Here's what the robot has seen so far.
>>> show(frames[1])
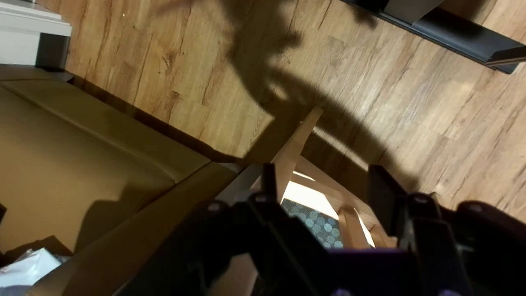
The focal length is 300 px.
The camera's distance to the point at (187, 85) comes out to 104 cm.
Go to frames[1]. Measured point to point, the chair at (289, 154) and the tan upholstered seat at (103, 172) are 42 cm apart.
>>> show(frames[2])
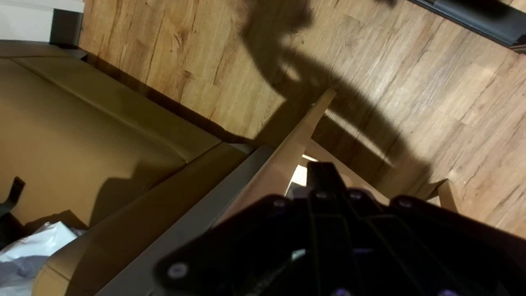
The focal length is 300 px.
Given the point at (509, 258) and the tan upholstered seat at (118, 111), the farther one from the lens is the tan upholstered seat at (118, 111).
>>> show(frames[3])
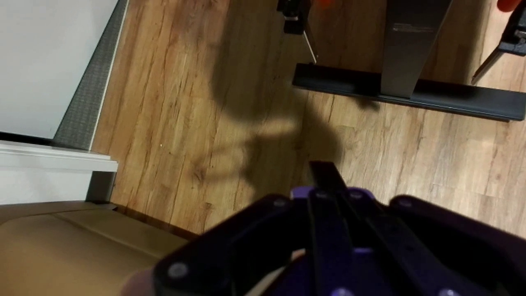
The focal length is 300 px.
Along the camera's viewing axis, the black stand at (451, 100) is 84 cm out.
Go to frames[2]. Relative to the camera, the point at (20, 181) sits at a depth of 69 cm.
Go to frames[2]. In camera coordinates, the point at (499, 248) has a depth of 9 cm.
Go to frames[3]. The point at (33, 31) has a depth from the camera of 112 cm.
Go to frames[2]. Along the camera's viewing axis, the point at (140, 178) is 65 cm out.
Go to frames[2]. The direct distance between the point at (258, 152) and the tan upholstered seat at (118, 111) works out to 42 cm.
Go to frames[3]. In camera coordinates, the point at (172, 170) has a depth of 118 cm.
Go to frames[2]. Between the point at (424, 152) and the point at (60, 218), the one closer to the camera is the point at (60, 218).
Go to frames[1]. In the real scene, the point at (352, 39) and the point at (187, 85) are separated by 55 cm, point to point.
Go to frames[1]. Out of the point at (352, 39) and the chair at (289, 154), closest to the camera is the chair at (289, 154).
